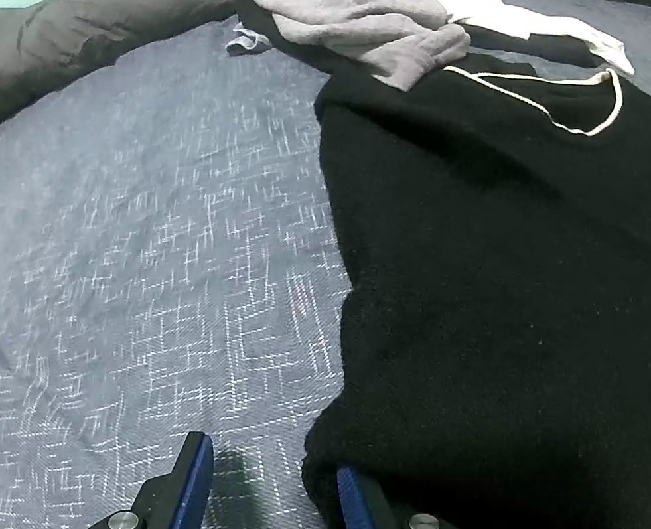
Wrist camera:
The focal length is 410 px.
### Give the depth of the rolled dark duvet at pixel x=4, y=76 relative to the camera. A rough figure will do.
48 cm

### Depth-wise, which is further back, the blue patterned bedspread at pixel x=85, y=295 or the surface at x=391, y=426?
the blue patterned bedspread at pixel x=85, y=295

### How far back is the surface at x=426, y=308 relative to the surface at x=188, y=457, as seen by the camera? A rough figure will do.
3 cm

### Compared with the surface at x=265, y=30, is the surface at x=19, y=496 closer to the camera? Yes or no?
yes

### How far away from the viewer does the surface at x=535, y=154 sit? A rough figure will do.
20 cm

